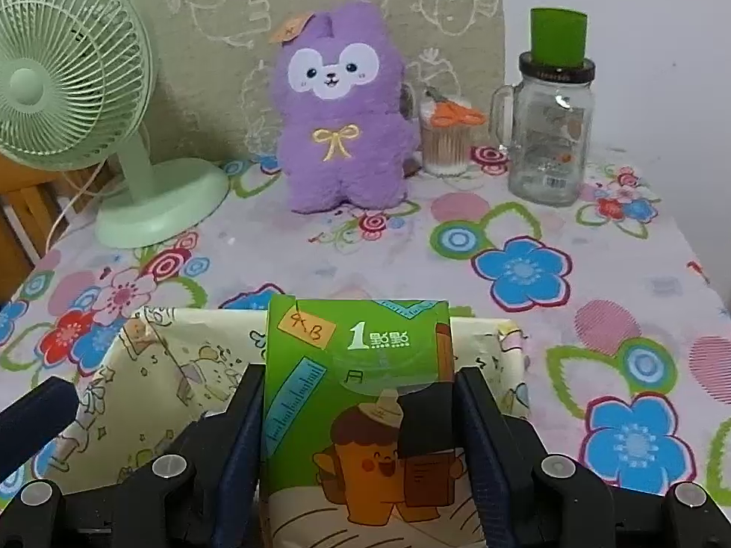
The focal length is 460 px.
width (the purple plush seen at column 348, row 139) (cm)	12
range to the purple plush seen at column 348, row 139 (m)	0.42
